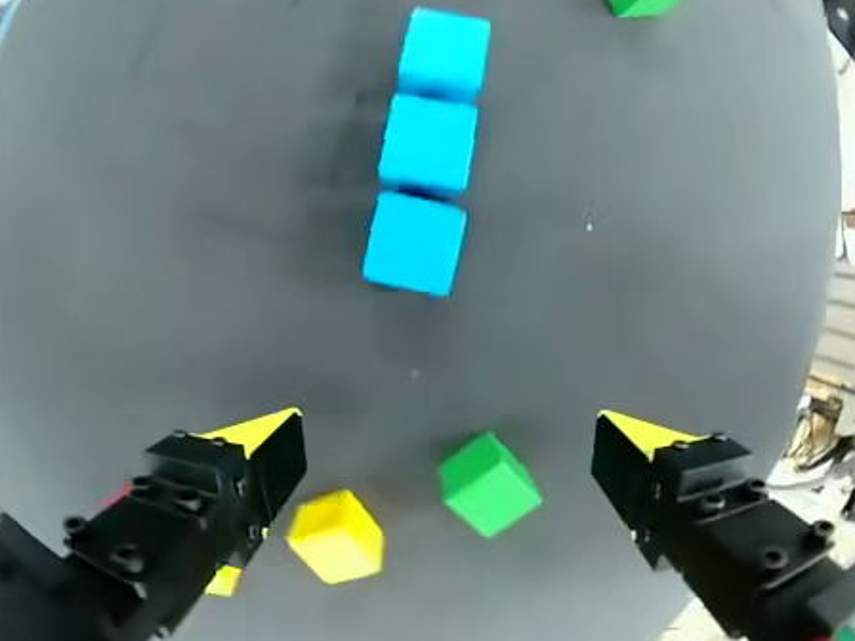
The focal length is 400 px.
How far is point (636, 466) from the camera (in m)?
0.075
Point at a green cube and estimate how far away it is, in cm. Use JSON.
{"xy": [491, 491], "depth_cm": 14.3}
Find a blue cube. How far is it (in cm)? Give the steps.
Position in the image: (415, 247)
Endpoints: (405, 288), (425, 198)
Apparent size = sqrt((425 - 405)**2 + (288 - 198)**2) = 92 px
Physical size ~ 3.1 cm
Depth = focal length * physical size / apparent size = 400 * 3.1 / 92 = 13.5 cm
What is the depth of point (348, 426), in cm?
16.5
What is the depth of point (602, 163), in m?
0.169
